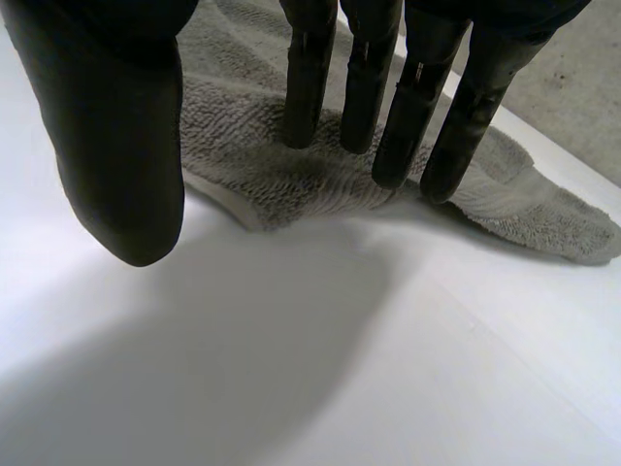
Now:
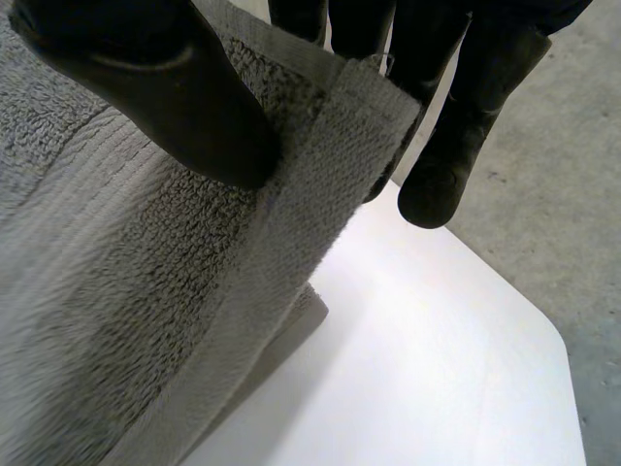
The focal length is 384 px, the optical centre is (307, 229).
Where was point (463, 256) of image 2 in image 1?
out of view
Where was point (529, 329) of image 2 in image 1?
out of view
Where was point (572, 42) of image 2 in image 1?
out of view
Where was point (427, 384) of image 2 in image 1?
out of view
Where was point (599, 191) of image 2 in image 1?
out of view
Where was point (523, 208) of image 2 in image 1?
out of view
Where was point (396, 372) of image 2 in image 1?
out of view
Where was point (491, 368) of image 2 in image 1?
out of view
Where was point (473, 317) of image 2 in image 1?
out of view
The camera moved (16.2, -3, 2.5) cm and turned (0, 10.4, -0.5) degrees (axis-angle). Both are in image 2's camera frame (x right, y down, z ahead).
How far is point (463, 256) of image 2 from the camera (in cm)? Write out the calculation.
Match in image 1: out of view, so can't triangulate
Depth ≈ 56.3 cm
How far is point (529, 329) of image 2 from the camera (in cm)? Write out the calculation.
Match in image 1: out of view, so can't triangulate
Depth ≈ 50.6 cm
